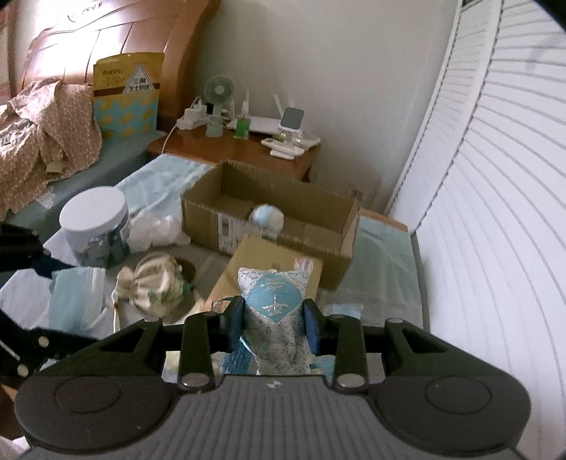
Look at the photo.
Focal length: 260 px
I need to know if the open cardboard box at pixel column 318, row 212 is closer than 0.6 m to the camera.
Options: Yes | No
Yes

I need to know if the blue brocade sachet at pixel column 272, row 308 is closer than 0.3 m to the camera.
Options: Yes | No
Yes

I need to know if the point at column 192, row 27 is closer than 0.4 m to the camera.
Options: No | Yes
No

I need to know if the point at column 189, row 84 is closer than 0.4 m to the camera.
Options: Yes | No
No

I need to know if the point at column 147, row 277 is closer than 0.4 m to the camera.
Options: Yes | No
Yes

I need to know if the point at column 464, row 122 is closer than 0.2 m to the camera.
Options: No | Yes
No

